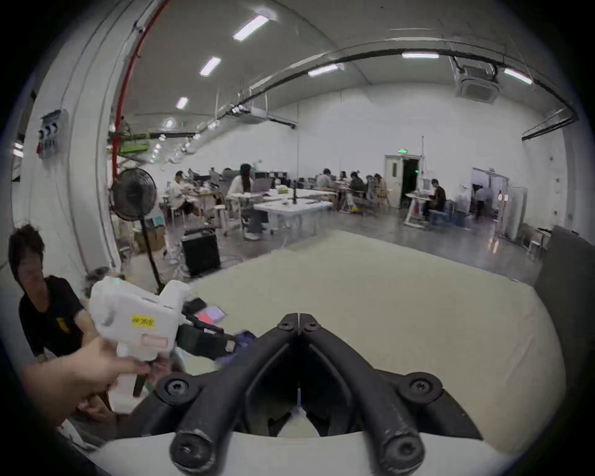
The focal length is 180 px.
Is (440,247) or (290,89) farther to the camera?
(290,89)

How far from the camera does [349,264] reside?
39.16 inches

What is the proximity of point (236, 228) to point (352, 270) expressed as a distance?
2.670 m

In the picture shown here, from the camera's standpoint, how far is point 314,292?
74.8 centimetres

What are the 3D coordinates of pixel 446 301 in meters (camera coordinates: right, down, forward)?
(0.708, 0.299, 0.602)

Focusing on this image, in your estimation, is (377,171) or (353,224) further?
(377,171)

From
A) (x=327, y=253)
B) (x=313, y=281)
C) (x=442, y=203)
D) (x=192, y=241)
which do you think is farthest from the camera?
(x=442, y=203)

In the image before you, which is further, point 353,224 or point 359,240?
point 353,224

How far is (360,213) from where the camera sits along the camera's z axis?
4791 millimetres

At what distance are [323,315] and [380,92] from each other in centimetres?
828.8

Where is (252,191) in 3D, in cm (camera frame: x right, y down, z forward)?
(-64.8, -66.2, 240.3)

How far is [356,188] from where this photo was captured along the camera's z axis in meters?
4.494

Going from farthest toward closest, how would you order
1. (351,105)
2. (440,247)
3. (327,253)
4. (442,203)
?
(351,105) → (442,203) → (440,247) → (327,253)

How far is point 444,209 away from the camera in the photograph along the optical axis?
135.59 inches

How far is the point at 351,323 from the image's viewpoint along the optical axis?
0.559m

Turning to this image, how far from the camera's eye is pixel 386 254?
1.129 metres

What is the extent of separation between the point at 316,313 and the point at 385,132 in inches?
293.90

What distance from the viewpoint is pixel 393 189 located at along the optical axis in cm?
617.5

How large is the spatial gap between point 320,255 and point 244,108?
20.918 ft

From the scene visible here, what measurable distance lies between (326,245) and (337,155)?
23.590 ft

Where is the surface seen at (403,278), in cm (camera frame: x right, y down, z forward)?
(57.1, 21.7, 82.9)

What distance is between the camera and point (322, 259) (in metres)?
1.060

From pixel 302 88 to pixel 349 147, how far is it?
3.561 m
